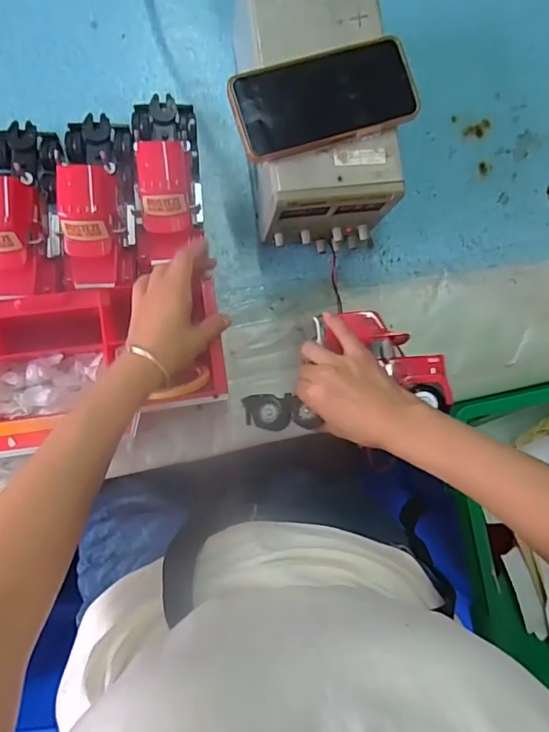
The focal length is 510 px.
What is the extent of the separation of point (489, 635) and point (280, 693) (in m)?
0.484

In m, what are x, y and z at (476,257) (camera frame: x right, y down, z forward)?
(0.258, -0.138, 0.647)

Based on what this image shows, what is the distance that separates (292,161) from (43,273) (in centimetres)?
28.7

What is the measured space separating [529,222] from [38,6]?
2.130 ft

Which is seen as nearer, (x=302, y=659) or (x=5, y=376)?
(x=302, y=659)

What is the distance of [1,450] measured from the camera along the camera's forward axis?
474mm

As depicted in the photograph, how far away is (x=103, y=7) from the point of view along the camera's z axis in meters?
0.599

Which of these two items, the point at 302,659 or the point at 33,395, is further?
the point at 33,395

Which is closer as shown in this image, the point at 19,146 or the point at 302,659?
the point at 302,659

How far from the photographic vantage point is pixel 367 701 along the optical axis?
197mm

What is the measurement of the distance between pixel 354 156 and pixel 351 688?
1.386 feet

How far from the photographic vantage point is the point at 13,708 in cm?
27.8

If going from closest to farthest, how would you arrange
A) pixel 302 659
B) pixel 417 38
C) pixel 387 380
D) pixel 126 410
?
pixel 302 659
pixel 126 410
pixel 387 380
pixel 417 38

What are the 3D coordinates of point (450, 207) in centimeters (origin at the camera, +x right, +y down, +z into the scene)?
(22.3, -20.0, 64.4)

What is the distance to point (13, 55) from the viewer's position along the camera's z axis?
0.591 meters

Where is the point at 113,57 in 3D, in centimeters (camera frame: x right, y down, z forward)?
(-19.0, -36.3, 59.9)

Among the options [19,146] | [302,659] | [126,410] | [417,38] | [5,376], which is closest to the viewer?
[302,659]

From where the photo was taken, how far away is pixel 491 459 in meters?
0.396

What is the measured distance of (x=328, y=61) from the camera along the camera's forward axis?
0.452m

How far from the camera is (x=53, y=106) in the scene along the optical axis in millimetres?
590

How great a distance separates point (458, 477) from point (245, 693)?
0.868 ft

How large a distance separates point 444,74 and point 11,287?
0.585 m

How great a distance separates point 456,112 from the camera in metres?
0.653
